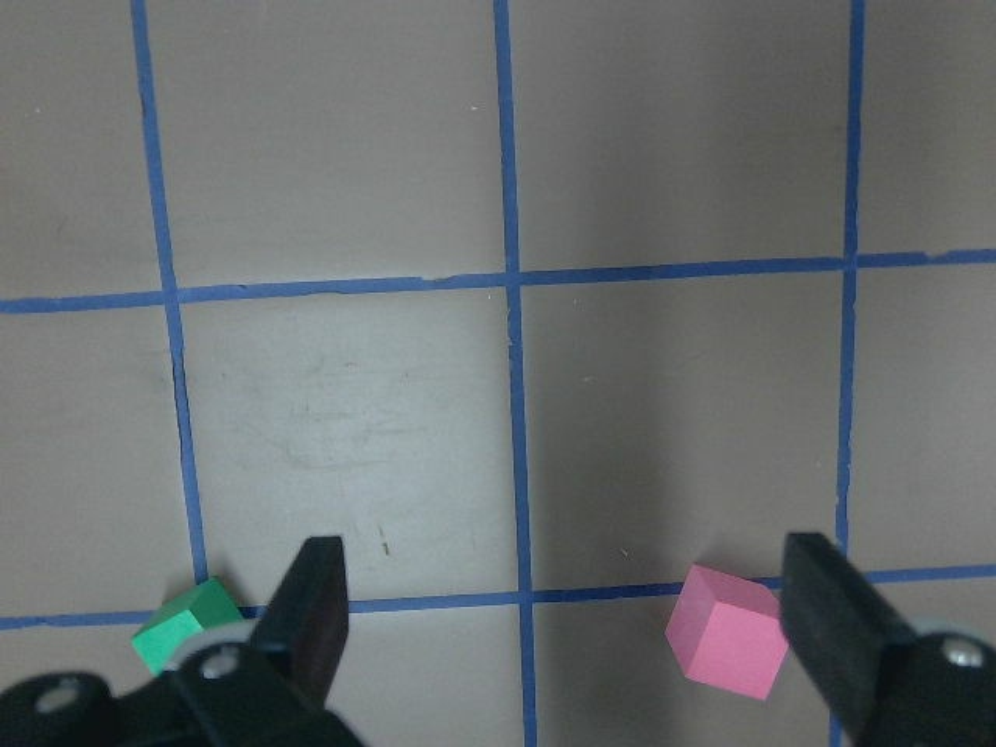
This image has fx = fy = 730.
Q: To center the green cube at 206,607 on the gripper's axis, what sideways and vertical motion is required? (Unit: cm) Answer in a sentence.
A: To line the gripper up with the green cube at 206,607 in its own frame, it should move 23.1 centimeters left and 19.5 centimeters down.
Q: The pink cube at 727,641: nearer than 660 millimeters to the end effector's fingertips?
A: yes
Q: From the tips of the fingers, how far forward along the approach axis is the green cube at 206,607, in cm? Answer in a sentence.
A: For the fingertips to be even with the green cube at 206,607, the arm must advance 30.9 centimeters.
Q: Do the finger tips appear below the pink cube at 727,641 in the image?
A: No.
